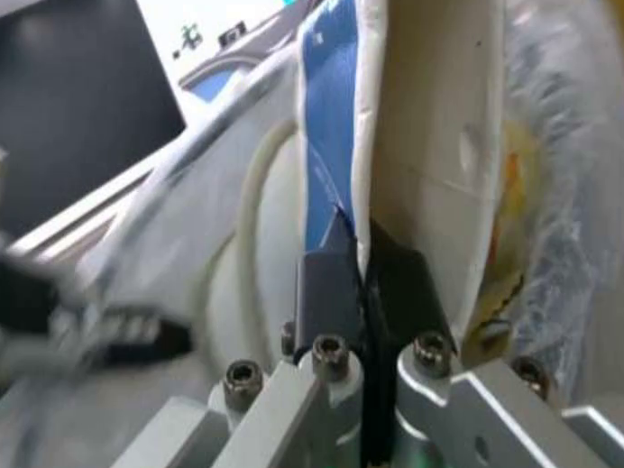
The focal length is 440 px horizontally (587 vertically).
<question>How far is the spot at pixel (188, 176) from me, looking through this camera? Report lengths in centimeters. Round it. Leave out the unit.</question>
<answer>25</answer>
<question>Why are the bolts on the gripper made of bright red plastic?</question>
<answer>They aren't red; they're dark and metallic.</answer>
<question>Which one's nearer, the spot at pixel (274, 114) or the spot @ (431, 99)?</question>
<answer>spot @ (431, 99)</answer>
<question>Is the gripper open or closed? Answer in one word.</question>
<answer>Closed</answer>
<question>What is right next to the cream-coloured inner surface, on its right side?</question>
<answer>Crinkly clear plastic with something yellow</answer>
